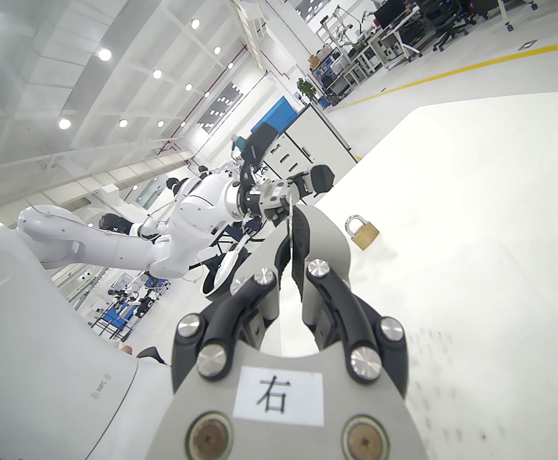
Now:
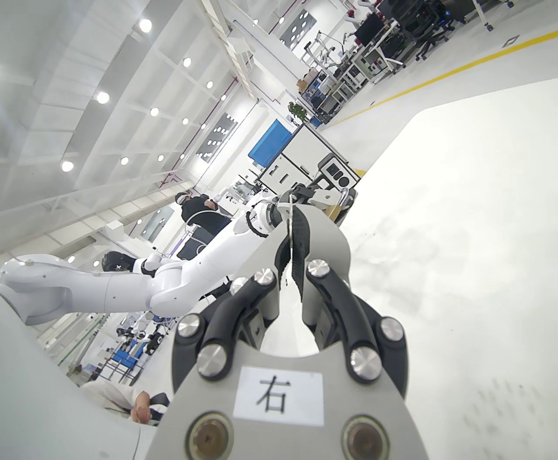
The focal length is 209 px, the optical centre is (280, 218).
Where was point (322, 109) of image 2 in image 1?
[332, 89]
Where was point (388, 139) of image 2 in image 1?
[392, 129]
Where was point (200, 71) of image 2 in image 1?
[209, 34]
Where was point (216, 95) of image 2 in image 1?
[223, 62]
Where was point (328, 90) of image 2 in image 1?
[341, 70]
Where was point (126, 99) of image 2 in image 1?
[128, 58]
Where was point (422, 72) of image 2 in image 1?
[437, 64]
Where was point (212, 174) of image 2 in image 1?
[213, 146]
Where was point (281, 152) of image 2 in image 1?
[285, 131]
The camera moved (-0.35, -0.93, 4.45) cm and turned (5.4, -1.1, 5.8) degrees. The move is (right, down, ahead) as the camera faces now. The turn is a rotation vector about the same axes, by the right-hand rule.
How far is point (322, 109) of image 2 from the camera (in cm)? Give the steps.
Match in image 1: (332, 89)
Lens distortion: small
Without the rotation = (332, 89) rotated by (-5.4, 1.1, -5.8) degrees = (322, 110)
Parallax in y = 110 - 109 = 1 px, too small to triangulate
Depth by eye ≈ 532.4 cm
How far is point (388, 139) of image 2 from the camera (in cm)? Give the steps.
Match in image 1: (392, 129)
Lens distortion: small
Without the rotation = (392, 129) rotated by (-5.4, 1.1, -5.8) degrees = (385, 140)
Parallax in x = 385 - 388 = -3 px, too small to triangulate
Depth by eye ≈ 239.9 cm
